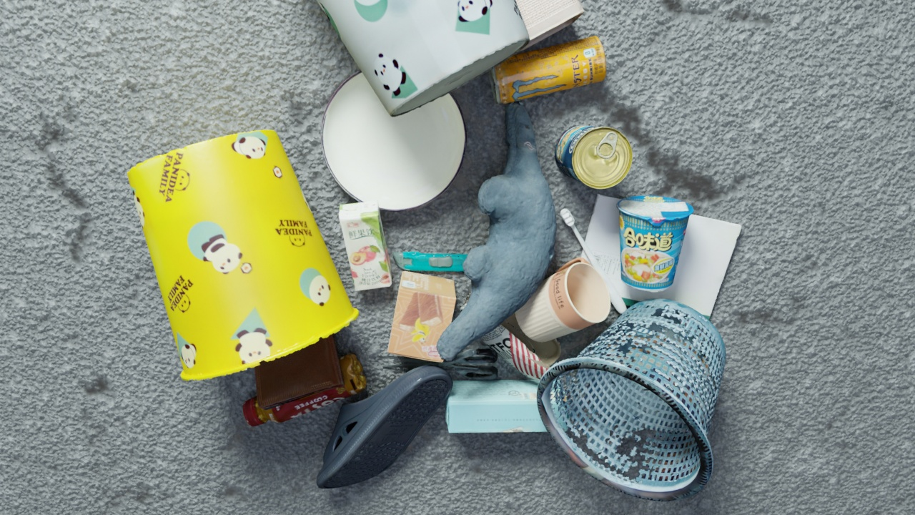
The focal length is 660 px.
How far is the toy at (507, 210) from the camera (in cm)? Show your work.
Opposite edges: (520, 102), (450, 360)
True size: about 35.5 cm
Size in pixels = sqrt((520 - 450)^2 + (360 - 102)^2) = 267 px
Distance = focal length * true size / size in pixels = 660 * 35.5 / 267 = 87.8 cm
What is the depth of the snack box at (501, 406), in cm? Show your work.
Opposite edges: (446, 409), (538, 408)
True size: about 13.3 cm
Size in pixels = sqrt((538 - 446)^2 + (409 - 408)^2) = 92 px
Distance = focal length * true size / size in pixels = 660 * 13.3 / 92 = 95.4 cm
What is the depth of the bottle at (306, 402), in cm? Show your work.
Opposite edges: (247, 421), (363, 368)
True size: about 18.4 cm
Size in pixels = sqrt((363 - 247)^2 + (421 - 368)^2) = 128 px
Distance = focal length * true size / size in pixels = 660 * 18.4 / 128 = 94.9 cm
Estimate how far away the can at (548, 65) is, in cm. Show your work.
Opposite edges: (493, 83), (605, 56)
True size: about 15.0 cm
Size in pixels = sqrt((605 - 493)^2 + (83 - 56)^2) = 115 px
Distance = focal length * true size / size in pixels = 660 * 15.0 / 115 = 86.1 cm
